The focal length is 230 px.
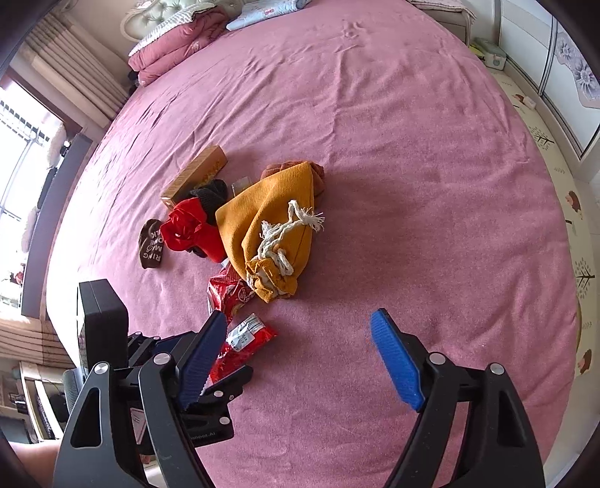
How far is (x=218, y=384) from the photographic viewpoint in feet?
0.51

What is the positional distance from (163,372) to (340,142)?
12.35 inches

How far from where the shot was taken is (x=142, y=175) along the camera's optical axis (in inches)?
18.42

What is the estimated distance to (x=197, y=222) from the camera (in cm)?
25.8

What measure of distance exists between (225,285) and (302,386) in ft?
0.46

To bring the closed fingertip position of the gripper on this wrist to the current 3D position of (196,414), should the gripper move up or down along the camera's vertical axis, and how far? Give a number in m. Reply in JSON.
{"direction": "down", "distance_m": 0.074}

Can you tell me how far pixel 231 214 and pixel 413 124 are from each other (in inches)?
10.88

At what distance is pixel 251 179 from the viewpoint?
0.32m

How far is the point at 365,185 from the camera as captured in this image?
0.26 m

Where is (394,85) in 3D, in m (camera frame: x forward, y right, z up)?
(0.293, 0.165, 0.288)

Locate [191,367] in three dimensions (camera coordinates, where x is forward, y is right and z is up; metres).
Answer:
(0.071, -0.039, -0.042)

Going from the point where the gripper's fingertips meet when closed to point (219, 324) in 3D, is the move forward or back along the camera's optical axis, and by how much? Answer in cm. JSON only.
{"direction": "back", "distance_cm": 2.8}

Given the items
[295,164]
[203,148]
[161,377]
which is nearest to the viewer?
[161,377]

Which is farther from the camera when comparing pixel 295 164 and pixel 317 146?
pixel 317 146

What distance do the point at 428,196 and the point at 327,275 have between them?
147mm

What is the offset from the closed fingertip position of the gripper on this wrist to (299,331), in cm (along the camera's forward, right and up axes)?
(9.6, 0.0, -4.4)

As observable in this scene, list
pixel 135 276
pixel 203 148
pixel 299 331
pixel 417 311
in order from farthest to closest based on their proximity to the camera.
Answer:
pixel 203 148, pixel 135 276, pixel 299 331, pixel 417 311

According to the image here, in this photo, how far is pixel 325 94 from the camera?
0.33m

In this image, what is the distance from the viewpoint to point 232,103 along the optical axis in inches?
16.67

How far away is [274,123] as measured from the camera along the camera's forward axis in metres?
0.35

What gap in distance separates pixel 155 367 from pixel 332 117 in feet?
1.19

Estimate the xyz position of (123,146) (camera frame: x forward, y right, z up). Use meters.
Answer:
(0.655, -0.706, 0.428)

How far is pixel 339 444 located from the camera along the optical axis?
17.0 cm

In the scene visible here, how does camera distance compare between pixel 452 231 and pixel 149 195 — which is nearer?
pixel 452 231

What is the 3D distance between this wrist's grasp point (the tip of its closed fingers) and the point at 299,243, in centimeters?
9.2

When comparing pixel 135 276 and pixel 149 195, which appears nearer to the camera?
pixel 135 276

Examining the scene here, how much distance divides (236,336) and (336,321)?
10.4cm
